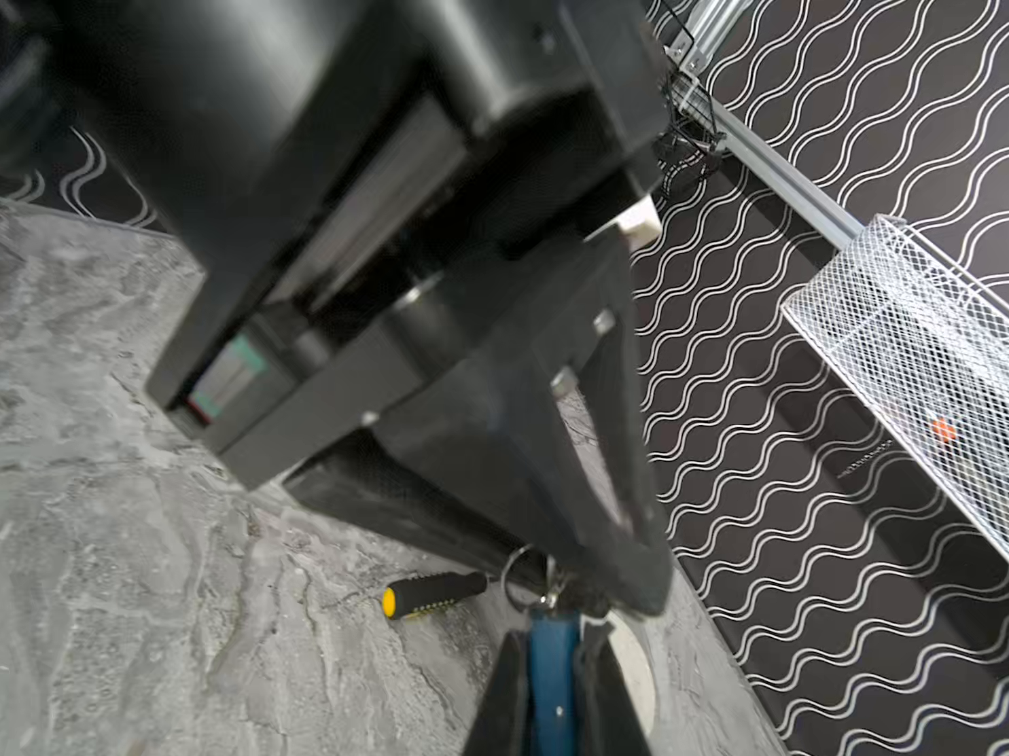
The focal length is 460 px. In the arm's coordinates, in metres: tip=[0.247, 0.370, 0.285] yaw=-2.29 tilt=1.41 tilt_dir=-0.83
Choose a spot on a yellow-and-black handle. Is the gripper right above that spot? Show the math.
Yellow-and-black handle: at (413, 596)
Going straight down, the gripper lands at: (546, 657)
Error right in the picture ≈ 0.047 m, ignoring height (the point only appears left of the landing spot because of the viewpoint)
Error up in the picture ≈ 0.145 m
Picture right, in the arm's axes = (cos(yaw), sin(yaw)) = (cos(-2.29), sin(-2.29)) = (-0.659, -0.752)
Picture up, in the arm's axes = (-sin(yaw), cos(yaw)) = (0.752, -0.659)
Move = error right × picture right + error up × picture up = 0.047 × (-0.659, -0.752) + 0.145 × (0.752, -0.659) = (0.078, -0.131) m
Target = tip + move = (0.247, 0.370) + (0.078, -0.131) = (0.325, 0.239) m
Distance to move = √(0.078² + (-0.131)²) = 0.152 m
Lined up (within 0.02 m)? 0.152 ≥ 0.02, so no
